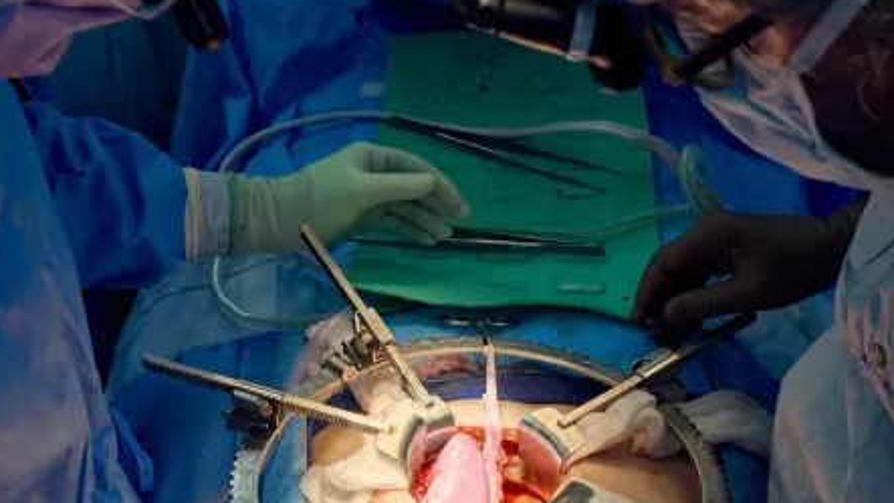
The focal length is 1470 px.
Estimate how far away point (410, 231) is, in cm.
103.7
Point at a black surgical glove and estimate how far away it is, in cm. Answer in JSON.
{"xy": [741, 267], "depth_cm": 94.7}
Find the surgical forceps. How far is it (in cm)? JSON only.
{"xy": [503, 245], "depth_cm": 103.6}
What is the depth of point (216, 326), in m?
1.027
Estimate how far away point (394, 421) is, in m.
0.885
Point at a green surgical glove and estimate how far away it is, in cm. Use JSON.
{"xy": [344, 203], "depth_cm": 99.4}
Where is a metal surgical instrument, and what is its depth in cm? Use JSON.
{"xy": [656, 370], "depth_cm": 89.5}
